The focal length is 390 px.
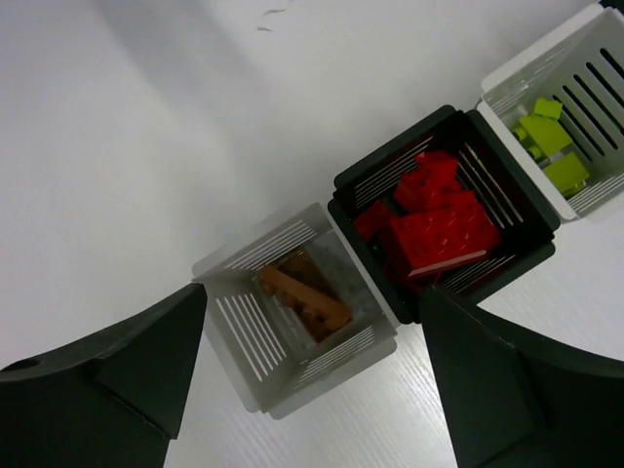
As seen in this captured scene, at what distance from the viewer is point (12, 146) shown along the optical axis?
0.33m

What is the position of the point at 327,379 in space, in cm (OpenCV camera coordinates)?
(0.4, 6.6, 18.0)

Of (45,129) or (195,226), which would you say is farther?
(45,129)

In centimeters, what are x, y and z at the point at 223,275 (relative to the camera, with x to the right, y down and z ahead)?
(-5.4, 2.1, 21.6)

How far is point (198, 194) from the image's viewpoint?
0.30 m

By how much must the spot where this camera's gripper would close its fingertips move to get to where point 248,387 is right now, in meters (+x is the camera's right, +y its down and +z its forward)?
(-0.031, 0.049, 0.032)

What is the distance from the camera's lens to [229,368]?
0.18m

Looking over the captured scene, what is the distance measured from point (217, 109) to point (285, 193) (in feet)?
0.30

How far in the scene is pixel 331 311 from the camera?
26.8 centimetres

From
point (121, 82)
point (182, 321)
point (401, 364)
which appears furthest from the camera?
point (121, 82)

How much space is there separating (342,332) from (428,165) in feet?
0.42

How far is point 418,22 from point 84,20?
0.941 feet

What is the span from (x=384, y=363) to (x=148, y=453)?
0.20 metres

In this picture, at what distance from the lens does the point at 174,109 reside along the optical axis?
0.31 meters

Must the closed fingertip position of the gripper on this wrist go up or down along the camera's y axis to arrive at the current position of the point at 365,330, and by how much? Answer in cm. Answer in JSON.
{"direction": "down", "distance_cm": 3.8}

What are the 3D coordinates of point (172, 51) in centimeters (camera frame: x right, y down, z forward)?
(-12.4, -15.8, 32.0)

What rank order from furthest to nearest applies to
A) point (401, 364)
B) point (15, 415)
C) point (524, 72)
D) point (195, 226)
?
point (195, 226) > point (401, 364) > point (524, 72) > point (15, 415)

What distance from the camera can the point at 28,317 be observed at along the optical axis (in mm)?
308

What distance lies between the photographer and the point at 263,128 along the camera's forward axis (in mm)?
304

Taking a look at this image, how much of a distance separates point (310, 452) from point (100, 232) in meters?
0.24

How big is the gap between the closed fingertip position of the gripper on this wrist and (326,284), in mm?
135

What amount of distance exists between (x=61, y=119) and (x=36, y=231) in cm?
9.8

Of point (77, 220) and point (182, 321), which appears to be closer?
point (182, 321)

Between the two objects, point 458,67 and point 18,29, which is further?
point 18,29

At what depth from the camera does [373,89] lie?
0.30 metres

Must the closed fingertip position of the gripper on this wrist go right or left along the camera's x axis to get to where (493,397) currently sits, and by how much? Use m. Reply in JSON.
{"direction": "right", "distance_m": 0.044}

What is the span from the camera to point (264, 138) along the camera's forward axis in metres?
0.30
